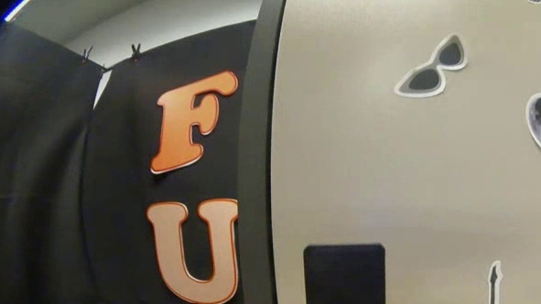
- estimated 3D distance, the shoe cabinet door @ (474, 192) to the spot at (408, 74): 0.078 m
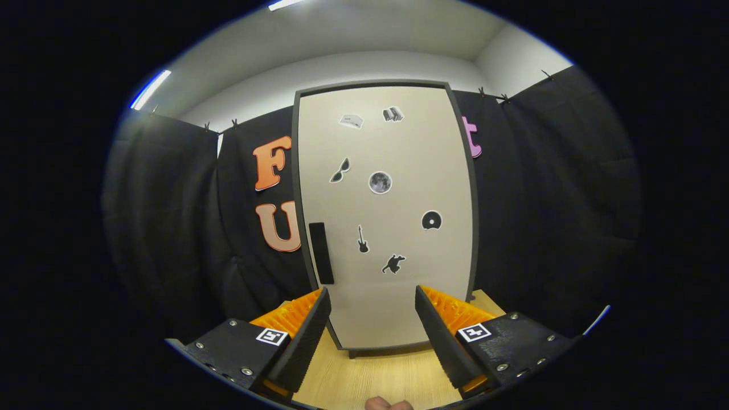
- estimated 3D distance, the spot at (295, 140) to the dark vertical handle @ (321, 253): 0.259 m
